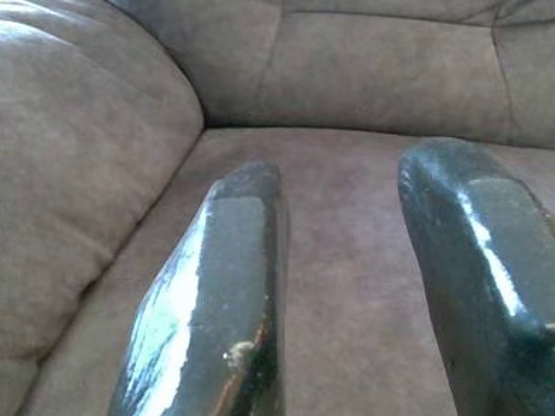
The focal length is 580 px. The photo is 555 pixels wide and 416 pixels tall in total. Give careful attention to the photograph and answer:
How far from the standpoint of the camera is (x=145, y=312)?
0.210 ft

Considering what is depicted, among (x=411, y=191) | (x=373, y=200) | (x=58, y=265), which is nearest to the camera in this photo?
(x=411, y=191)

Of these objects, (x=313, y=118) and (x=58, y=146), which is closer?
(x=58, y=146)

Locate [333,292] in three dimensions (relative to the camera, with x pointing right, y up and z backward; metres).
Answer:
(0.037, -0.056, -0.378)

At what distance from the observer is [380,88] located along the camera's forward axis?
23.54 inches

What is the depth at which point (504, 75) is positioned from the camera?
23.54 inches

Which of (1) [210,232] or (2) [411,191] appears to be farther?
(2) [411,191]

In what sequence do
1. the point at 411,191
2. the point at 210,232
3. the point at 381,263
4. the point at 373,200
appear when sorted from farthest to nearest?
the point at 373,200, the point at 381,263, the point at 411,191, the point at 210,232

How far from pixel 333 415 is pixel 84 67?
36.1 cm

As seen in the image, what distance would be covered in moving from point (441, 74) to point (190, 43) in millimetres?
268

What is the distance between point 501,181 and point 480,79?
1.873 ft

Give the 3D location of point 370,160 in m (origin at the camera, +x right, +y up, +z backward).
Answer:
(0.089, 0.046, -0.541)

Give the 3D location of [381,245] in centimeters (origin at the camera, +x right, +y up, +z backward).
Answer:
(7.7, -2.7, -42.0)

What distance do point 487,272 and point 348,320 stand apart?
0.301m

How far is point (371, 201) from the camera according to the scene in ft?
1.558

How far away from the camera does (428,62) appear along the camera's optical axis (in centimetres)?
59.2

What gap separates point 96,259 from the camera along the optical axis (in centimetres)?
39.5

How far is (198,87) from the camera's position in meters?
0.620

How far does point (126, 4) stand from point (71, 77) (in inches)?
6.68

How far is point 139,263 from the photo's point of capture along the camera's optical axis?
0.415 metres

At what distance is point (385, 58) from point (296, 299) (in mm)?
324

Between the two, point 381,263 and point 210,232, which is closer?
point 210,232

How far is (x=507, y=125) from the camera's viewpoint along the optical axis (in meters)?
0.608
